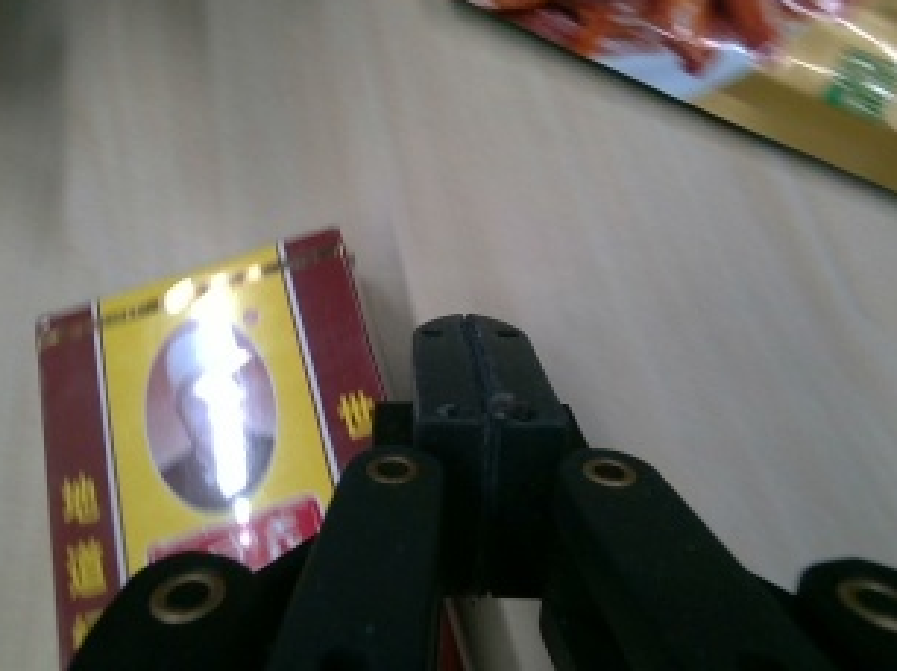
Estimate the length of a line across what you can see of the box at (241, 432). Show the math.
True span ≈ 5.6 cm
Edges: (48, 493), (381, 389)
Apparent span = √((381 − 48)² + (493 − 389)²) = 349 px
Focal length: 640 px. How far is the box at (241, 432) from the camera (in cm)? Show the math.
Depth = focal length × true span / apparent span = 640 × 5.6 / 349 = 10.3 cm
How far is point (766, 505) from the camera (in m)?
0.113
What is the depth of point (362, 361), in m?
0.103
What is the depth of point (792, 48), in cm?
14.0
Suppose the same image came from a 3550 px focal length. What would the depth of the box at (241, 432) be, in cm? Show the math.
Depth = focal length × true span / apparent span = 3550 × 5.6 / 349 = 57.0 cm
